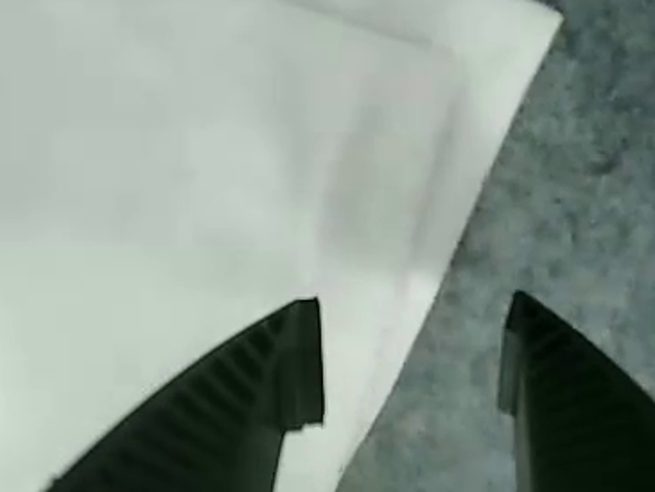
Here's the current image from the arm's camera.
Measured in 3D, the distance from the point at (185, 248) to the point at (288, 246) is 0.7 inches.
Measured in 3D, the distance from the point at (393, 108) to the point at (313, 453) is 2.8 inches.
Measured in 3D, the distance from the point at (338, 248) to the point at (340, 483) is 2.1 inches.
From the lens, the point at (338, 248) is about 5.4 inches away.
